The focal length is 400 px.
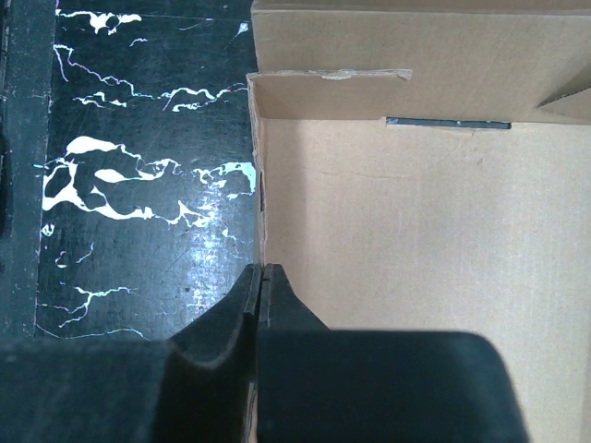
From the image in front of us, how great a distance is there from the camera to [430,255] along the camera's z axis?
7.64 inches

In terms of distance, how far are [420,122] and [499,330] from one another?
0.350 ft

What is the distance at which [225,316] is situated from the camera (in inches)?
3.63

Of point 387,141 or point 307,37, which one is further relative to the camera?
point 387,141

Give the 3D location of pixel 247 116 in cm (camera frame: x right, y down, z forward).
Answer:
(-2.4, -5.2, 19.9)

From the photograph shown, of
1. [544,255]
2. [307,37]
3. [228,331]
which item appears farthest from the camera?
[544,255]

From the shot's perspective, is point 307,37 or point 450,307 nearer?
point 307,37

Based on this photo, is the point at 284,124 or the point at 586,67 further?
the point at 284,124

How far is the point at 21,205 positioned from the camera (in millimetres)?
206

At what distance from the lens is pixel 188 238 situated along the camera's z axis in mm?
199

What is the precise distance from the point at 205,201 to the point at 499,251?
144 millimetres

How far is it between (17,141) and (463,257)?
9.27 inches

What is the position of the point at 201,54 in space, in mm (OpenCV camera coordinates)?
(-47, -83, 199)

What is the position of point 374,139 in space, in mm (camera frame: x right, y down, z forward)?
(38, -39, 194)

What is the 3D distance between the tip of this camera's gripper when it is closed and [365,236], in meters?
0.066

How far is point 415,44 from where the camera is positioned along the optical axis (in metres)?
0.132

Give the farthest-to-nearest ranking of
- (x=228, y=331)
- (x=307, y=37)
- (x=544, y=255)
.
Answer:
(x=544, y=255) → (x=307, y=37) → (x=228, y=331)

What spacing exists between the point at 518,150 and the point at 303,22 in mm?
130

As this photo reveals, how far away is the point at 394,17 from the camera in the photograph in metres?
0.119

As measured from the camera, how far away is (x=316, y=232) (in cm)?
19.5

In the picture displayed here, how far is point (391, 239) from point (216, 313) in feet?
0.393

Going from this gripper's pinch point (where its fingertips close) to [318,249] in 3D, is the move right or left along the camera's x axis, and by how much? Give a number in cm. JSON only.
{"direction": "right", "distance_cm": 2.3}

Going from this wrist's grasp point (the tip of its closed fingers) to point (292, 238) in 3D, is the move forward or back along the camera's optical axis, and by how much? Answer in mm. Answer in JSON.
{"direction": "forward", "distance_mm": 46}

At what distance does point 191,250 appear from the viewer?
199 mm

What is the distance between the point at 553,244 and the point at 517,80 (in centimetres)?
8.4

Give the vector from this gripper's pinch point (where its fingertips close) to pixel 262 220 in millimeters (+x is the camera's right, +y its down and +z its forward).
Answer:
(-4, -20, 43)

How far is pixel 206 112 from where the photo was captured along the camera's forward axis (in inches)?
7.84
